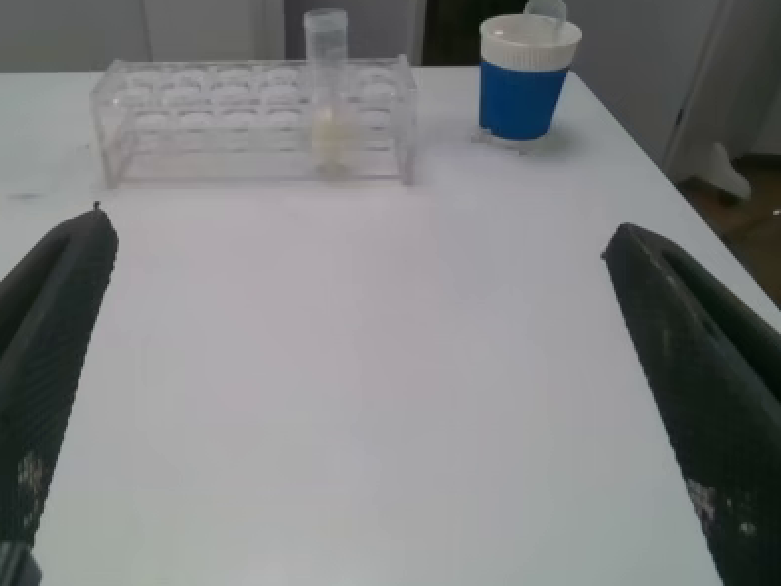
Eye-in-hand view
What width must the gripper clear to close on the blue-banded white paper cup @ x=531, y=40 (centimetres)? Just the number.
6.5
